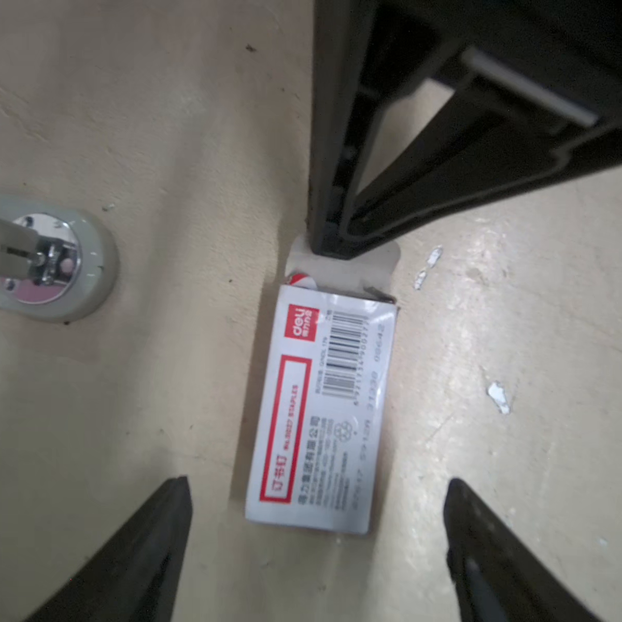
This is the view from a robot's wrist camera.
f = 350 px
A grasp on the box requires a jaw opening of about 3.9 centimeters.
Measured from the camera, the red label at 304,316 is 11.3 centimeters away.
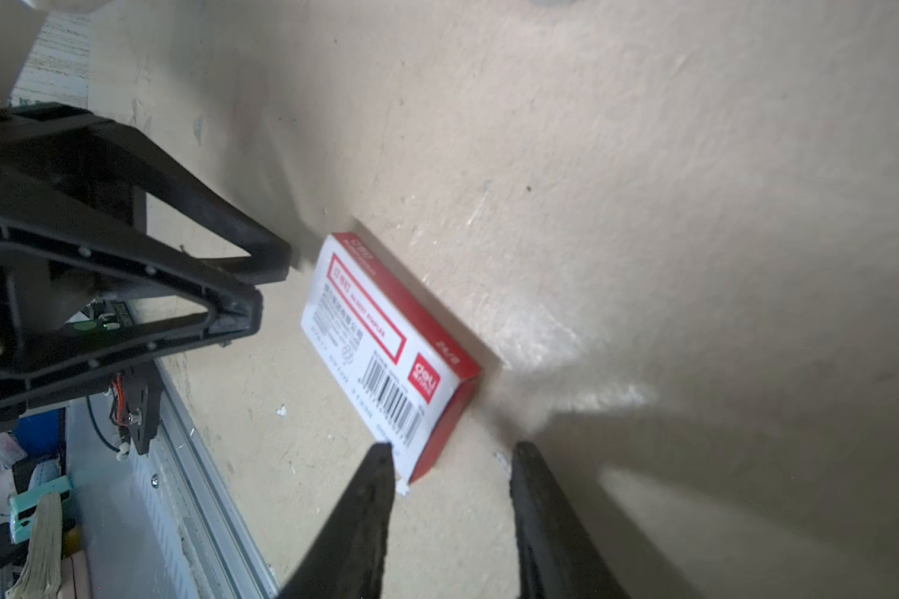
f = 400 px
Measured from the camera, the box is 11.6 centimeters away.
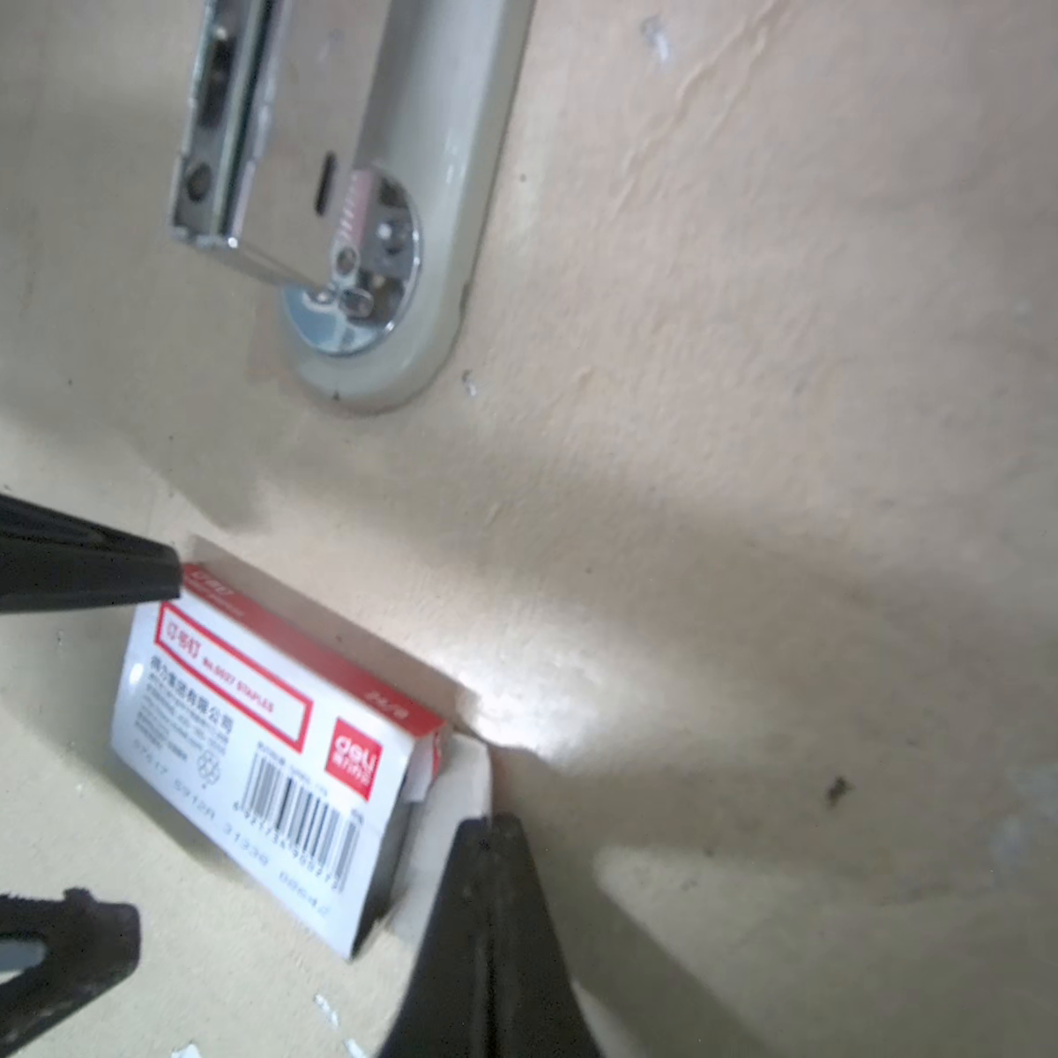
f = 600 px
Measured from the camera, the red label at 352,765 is 9.8 centimeters away.
